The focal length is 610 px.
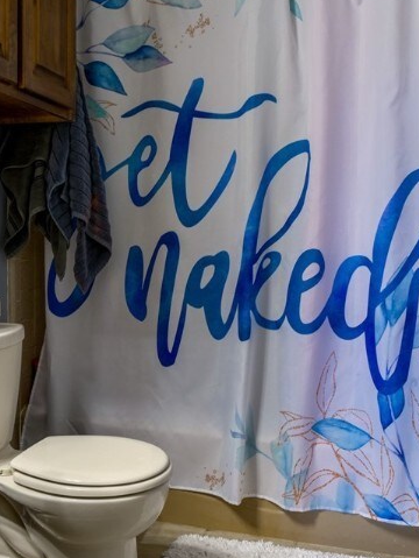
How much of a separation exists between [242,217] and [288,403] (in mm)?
652

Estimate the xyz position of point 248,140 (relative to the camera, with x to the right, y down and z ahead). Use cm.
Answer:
(13, -47, 208)

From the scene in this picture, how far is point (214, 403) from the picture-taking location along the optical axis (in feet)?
7.17

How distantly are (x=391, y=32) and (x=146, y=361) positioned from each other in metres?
1.38

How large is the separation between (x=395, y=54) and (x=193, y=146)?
0.71m

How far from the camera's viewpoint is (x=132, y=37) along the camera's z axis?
2153mm

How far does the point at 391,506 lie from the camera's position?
6.78 feet

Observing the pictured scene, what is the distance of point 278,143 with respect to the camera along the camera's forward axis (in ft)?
6.86

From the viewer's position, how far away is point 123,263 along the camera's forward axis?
7.24 feet

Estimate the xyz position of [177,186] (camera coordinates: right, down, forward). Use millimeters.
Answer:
(-115, -328, 2159)

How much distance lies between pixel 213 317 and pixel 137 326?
282 mm

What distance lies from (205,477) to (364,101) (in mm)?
1388

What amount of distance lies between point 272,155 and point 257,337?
2.06 feet

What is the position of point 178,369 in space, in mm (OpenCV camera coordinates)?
(-113, 323, 2201)

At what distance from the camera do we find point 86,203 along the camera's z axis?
2.02 m

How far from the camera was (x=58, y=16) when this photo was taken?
5.95 feet

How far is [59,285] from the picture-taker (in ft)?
7.41

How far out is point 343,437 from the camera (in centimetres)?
209

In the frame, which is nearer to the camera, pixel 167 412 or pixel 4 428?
pixel 4 428
